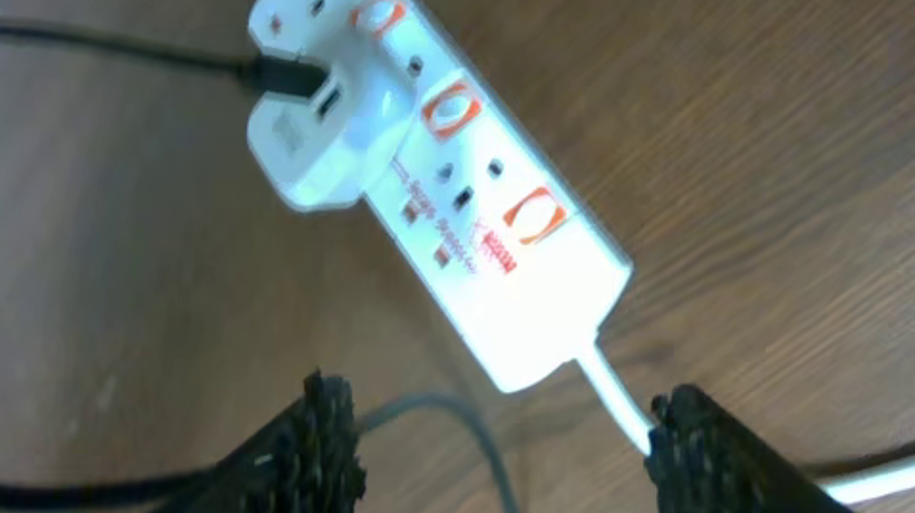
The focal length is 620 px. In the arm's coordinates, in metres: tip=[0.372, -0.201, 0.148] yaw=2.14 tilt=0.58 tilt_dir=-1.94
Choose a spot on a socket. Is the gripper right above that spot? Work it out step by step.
Socket: pixel (513, 255)
Going straight down, the gripper lands at: (664, 287)
Offset right in the image ≈ -0.053 m
Offset up in the image ≈ 0.012 m
Image right, in the arm's axes = (cos(yaw), sin(yaw)) = (cos(2.14), sin(2.14)) = (-0.539, 0.842)
Image up, in the arm's axes = (-sin(yaw), cos(yaw)) = (-0.842, -0.539)
Move = offset right × image right + offset up × image up = -0.053 × (-0.539, 0.842) + 0.012 × (-0.842, -0.539) = (0.018, -0.051) m
Target = tip + move = (0.372, -0.201) + (0.018, -0.051) = (0.390, -0.252) m
Distance to move = √(0.018² + (-0.051)²) = 0.054 m
Lined up (within 0.02 m)? 0.054 ≥ 0.02, so no
